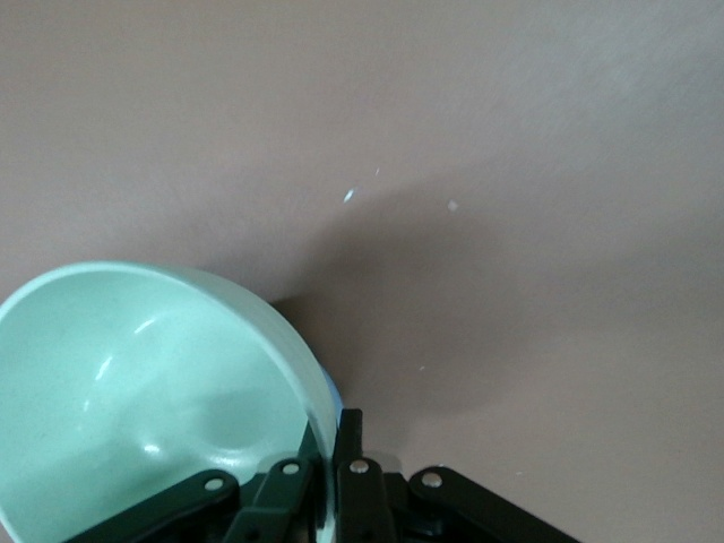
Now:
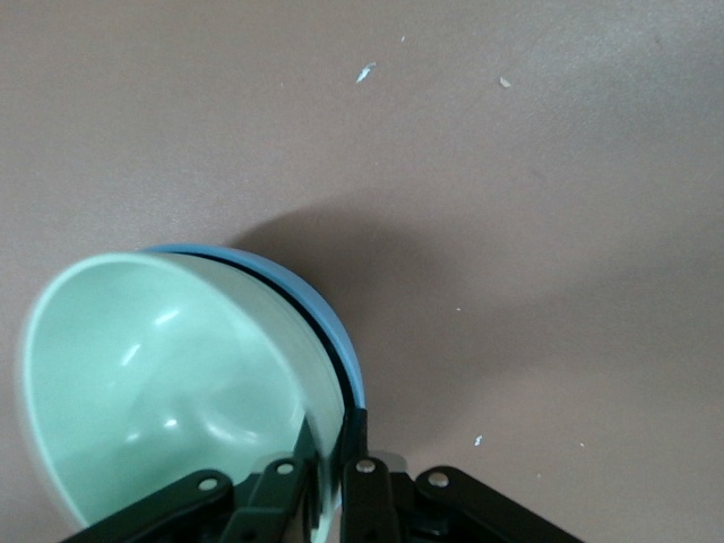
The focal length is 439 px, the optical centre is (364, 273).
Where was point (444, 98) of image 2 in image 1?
[407, 215]
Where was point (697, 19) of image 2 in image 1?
[587, 168]
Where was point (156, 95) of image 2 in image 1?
[193, 204]
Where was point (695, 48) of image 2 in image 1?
[587, 187]
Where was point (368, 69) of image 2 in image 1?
[350, 192]
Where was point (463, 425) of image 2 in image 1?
[427, 456]
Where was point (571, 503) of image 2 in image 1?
hidden
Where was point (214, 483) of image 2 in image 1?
on the gripper
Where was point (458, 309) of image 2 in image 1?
[421, 368]
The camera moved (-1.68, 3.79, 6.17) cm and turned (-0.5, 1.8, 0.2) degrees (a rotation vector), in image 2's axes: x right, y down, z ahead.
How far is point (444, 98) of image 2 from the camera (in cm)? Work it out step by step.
In image 1: (407, 215)
Lens distortion: small
Corrected for the turn = (407, 215) rotated by (0.5, -1.8, -0.2) degrees = (393, 211)
Parallax in y = 211 - 98 = 113 px
Pixels from centre = 211 - 273 = -62 px
Depth = (focal length * move down - pixels from centre * move ahead) / parallax = (439 * 3.79 - (-62) * 6.17) / 113 = (1663.81 - (-382.54)) / 113 = 2046.35 / 113 = 18.1 cm
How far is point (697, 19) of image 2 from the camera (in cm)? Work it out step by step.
In image 1: (587, 168)
Lens distortion: small
Corrected for the turn = (587, 168) rotated by (0.5, -1.8, -0.2) degrees = (570, 165)
Parallax in y = 165 - 19 = 146 px
Pixels from centre = 165 - 273 = -108 px
Depth = (focal length * move down - pixels from centre * move ahead) / parallax = (439 * 3.79 - (-108) * 6.17) / 146 = (1663.81 - (-666.36)) / 146 = 2330.17 / 146 = 16.0 cm
